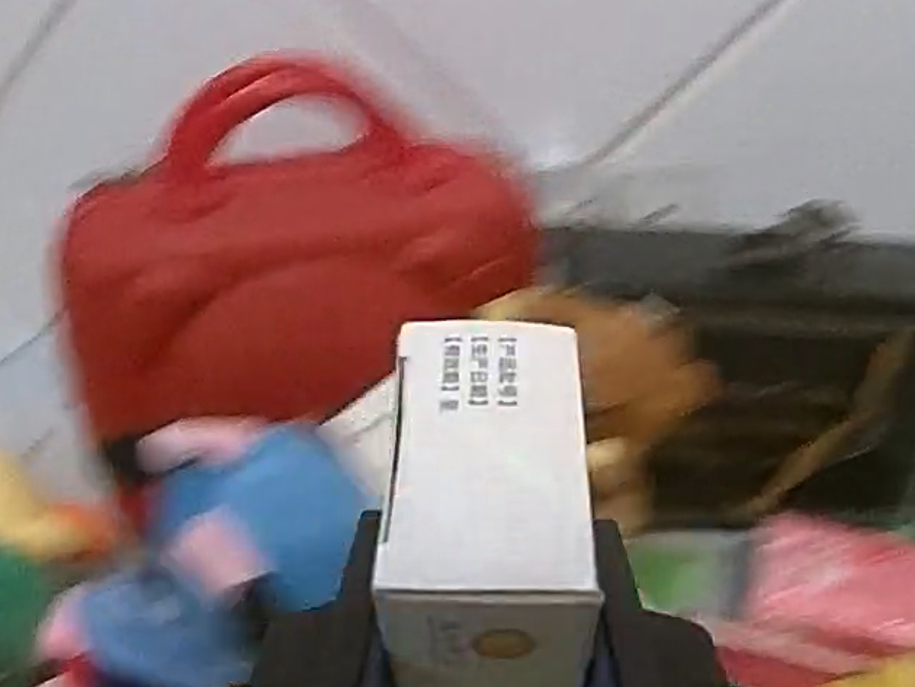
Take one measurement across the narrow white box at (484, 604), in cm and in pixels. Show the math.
True size ≈ 2.4 cm
Opposite edges: (376, 615), (601, 593)
Size in pixels = √((601 - 376)² + (615 - 593)²) = 226 px
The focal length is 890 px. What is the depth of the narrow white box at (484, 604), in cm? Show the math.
Depth = focal length × true size / size in pixels = 890 × 2.4 / 226 = 9.5 cm
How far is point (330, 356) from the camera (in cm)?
46.0
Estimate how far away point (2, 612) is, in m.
0.377
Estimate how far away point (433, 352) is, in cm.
11.2
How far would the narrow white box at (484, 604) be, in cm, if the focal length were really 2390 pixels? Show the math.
Depth = focal length × true size / size in pixels = 2390 × 2.4 / 226 = 25.4 cm
